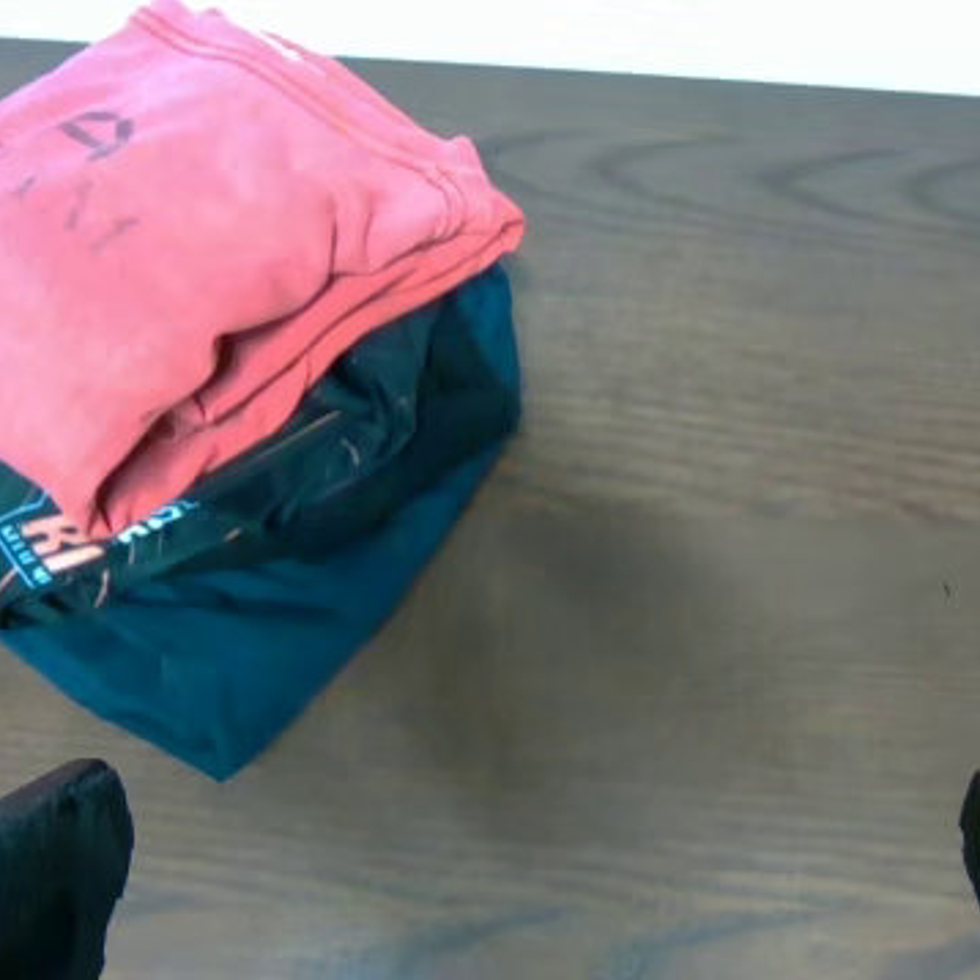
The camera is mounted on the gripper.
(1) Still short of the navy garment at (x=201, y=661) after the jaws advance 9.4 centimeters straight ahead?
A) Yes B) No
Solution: A) Yes
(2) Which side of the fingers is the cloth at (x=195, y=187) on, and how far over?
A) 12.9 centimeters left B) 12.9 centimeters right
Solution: A) 12.9 centimeters left
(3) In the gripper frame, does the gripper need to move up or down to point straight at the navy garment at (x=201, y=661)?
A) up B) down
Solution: B) down
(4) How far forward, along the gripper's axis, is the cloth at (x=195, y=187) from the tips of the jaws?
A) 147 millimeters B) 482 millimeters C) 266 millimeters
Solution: C) 266 millimeters
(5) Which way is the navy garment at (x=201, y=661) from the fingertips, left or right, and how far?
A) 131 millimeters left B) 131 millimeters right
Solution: A) 131 millimeters left
